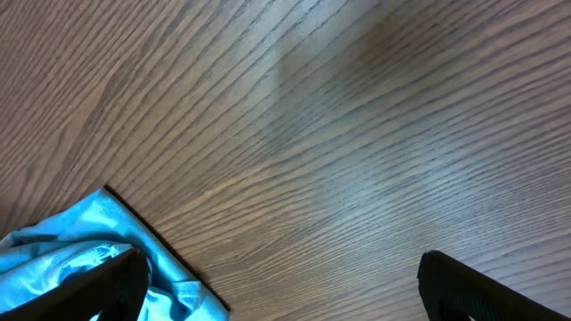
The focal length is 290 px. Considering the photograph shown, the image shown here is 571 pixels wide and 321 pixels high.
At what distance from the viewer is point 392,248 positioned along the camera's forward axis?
248mm

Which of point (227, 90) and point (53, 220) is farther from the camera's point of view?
point (53, 220)

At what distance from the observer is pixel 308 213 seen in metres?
0.248

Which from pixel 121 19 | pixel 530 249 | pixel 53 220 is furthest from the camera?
pixel 53 220

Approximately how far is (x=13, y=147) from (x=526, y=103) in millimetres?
427

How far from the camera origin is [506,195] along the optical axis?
0.205 metres

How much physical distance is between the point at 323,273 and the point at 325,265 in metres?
0.011

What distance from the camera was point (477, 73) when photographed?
173mm

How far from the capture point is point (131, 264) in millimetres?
85

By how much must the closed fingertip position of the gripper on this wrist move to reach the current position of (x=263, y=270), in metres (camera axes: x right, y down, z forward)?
(-0.019, 0.078, 0.199)

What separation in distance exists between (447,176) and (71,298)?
0.220 metres

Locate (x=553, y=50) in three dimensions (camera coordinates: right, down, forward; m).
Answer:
(0.151, -0.061, 0.160)

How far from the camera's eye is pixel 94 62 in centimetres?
22.0

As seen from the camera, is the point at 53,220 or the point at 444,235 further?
the point at 53,220

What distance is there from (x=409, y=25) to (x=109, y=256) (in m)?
0.314

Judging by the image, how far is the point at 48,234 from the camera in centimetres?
31.6

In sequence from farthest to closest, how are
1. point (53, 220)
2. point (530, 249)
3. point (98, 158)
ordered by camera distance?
point (53, 220)
point (98, 158)
point (530, 249)

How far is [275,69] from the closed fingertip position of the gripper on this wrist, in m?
0.139

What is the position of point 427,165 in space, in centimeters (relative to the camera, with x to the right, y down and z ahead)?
(10.4, 0.4, 20.6)

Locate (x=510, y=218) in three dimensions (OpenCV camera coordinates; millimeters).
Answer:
(169, 44, 213)

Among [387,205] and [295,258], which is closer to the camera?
[387,205]

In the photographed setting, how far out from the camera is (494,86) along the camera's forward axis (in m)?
0.174

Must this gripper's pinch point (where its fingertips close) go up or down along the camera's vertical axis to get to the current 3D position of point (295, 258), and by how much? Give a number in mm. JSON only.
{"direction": "down", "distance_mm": 60}

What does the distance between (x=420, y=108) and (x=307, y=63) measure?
0.080m

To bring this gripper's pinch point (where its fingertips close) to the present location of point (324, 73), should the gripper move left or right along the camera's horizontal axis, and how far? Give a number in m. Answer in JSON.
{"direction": "right", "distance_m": 0.028}

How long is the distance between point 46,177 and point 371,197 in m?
0.318

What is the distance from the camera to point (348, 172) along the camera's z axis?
0.727ft
